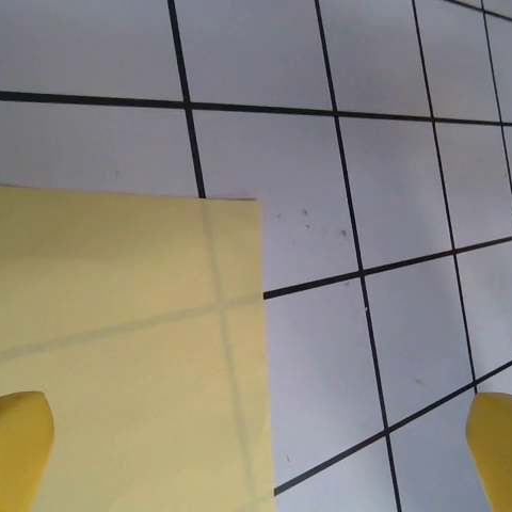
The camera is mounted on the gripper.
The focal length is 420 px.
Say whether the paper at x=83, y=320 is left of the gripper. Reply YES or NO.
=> YES
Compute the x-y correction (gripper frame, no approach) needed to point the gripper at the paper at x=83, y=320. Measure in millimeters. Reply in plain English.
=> It's 71 millimeters to the left and 28 millimeters down.
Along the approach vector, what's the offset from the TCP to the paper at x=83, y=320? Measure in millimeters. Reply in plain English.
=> 75 millimeters more.
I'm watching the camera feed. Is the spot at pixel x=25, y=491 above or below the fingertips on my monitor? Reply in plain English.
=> The spot at pixel x=25, y=491 appears below the fingertips in the camera image.
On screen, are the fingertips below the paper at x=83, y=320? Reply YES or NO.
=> YES.
